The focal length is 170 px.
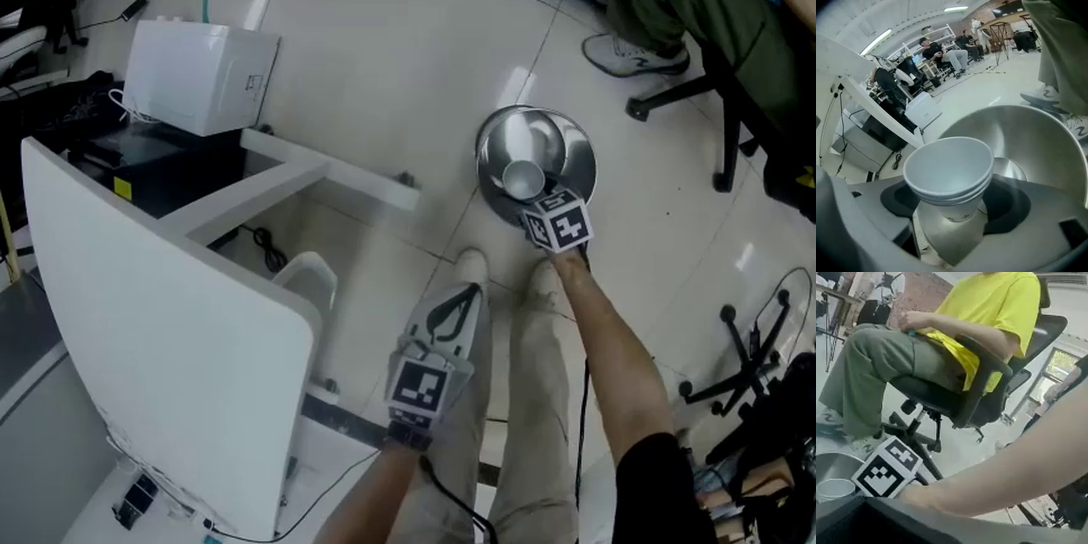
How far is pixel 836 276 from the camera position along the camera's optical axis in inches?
91.03

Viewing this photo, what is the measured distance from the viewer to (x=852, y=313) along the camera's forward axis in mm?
3389

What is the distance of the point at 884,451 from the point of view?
0.729ft

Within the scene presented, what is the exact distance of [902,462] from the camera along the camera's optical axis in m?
0.229

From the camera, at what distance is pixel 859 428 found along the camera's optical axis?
0.718m

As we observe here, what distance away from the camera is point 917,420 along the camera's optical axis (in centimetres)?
107.8

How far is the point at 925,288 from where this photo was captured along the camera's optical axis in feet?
13.291

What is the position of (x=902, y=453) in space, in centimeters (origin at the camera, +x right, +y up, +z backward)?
(-7.1, -7.0, -24.9)

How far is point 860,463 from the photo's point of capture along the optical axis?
1.291ft

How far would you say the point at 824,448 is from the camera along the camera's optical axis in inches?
25.21
